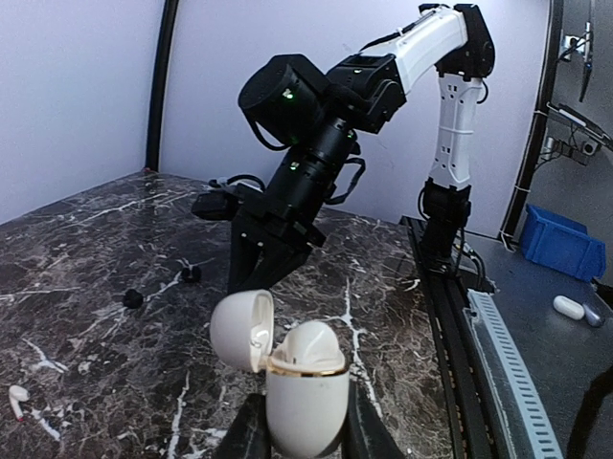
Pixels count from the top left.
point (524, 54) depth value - 0.60 meters
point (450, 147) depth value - 0.49 meters
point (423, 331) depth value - 0.38 meters
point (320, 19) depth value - 0.69 meters
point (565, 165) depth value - 0.82 meters
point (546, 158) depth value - 0.65 meters
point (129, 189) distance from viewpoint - 0.67 meters
